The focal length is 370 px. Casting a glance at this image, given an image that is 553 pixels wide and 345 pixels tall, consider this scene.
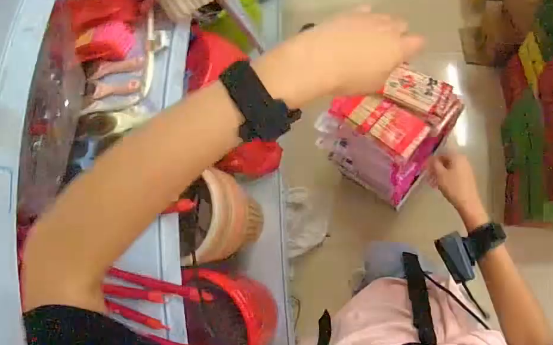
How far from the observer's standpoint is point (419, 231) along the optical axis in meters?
1.168

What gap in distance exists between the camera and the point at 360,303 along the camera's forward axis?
556 millimetres

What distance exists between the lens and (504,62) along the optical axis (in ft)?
3.617

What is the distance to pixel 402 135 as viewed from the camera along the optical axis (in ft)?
2.831

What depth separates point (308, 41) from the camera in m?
0.249

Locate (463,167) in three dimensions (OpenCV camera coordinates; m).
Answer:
(0.267, -0.011, 0.478)

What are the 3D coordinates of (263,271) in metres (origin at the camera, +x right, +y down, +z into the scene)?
(-0.048, 0.327, 1.187)

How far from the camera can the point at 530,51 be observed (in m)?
0.927

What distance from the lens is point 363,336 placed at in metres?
0.424

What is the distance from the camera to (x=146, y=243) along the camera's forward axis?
0.585 meters

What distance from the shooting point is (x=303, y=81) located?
24.3 centimetres

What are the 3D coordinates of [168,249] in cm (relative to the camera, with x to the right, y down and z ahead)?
(-19.2, 12.9, 61.2)
